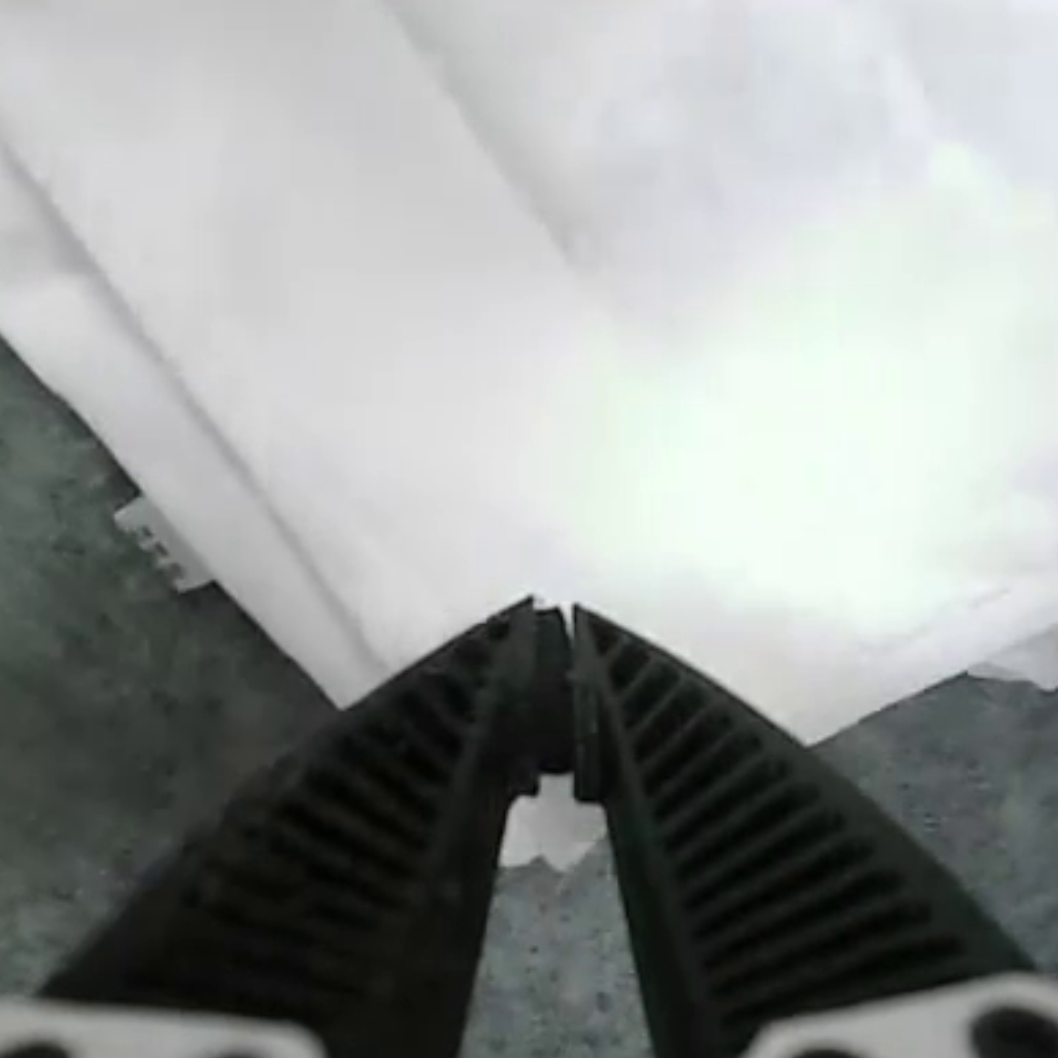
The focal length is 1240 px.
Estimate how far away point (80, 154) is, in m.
0.161
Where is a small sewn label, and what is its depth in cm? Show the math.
Position in the image: (143, 520)
Edges: (127, 505), (201, 586)
Size in pixels = sqrt((201 - 127)^2 + (586 - 505)^2) = 110 px
Actual size ≈ 1.6 cm
Depth = focal length * actual size / size in pixels = 1240 * 1.6 / 110 = 18.0 cm
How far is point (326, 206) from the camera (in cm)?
16.5
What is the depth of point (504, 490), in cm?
17.1
